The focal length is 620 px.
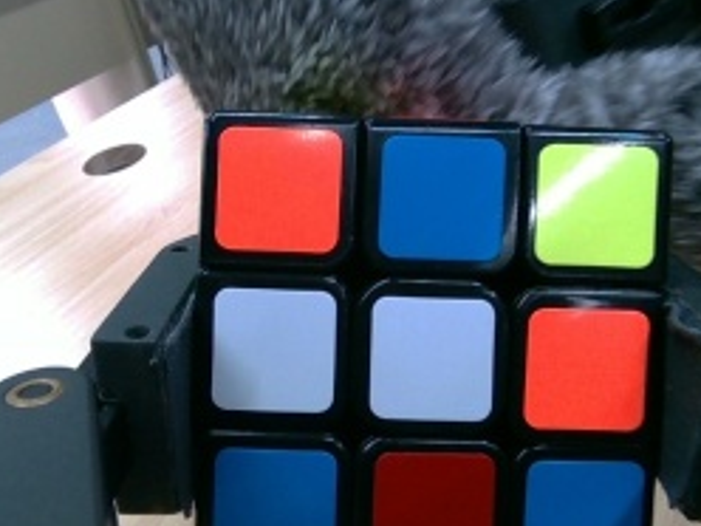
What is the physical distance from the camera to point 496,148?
0.081m

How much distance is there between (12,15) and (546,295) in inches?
70.11

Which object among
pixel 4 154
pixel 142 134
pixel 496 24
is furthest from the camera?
pixel 4 154

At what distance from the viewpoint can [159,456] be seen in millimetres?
75

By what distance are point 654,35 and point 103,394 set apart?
113 millimetres

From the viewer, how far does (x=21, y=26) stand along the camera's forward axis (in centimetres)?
153.2

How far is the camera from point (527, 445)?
0.270 feet

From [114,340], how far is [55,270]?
31.9 cm

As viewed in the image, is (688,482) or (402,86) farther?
(402,86)

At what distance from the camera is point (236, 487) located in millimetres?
83

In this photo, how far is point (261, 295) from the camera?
0.272ft

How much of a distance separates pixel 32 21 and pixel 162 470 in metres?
1.795

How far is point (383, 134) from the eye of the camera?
3.20 inches

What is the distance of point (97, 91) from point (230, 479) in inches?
81.35

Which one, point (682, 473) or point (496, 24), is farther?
point (496, 24)

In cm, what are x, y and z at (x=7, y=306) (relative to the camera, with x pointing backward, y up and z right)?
(-33.3, -2.4, -18.8)

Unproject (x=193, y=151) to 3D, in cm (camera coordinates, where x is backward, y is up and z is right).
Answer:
(-45.7, 8.3, -11.7)

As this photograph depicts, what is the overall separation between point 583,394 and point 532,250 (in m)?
0.020

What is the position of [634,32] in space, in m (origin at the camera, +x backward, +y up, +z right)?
(-0.114, 0.043, 0.053)

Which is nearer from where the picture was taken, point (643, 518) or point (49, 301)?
point (643, 518)

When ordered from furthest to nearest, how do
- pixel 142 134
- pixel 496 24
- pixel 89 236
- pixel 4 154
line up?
pixel 4 154 → pixel 142 134 → pixel 89 236 → pixel 496 24

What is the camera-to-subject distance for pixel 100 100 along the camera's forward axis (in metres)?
1.931

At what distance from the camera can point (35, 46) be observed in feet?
5.162
